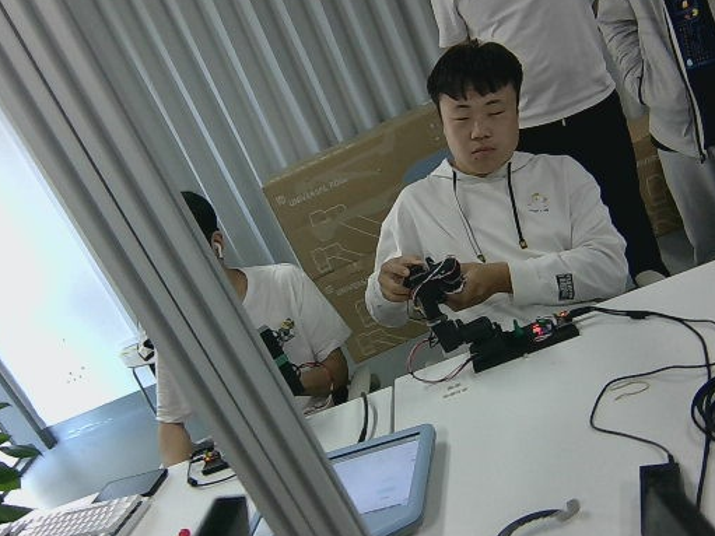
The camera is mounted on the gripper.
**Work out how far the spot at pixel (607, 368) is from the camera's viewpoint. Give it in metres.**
About 0.994 metres

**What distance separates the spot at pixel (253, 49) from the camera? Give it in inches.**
About 125.4 inches

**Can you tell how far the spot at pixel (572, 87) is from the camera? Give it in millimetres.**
About 1962 millimetres

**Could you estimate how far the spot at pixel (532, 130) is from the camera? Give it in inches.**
About 79.7 inches

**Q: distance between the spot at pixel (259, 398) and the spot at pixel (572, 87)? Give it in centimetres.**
About 178.3 centimetres

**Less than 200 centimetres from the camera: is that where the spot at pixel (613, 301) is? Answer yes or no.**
Yes

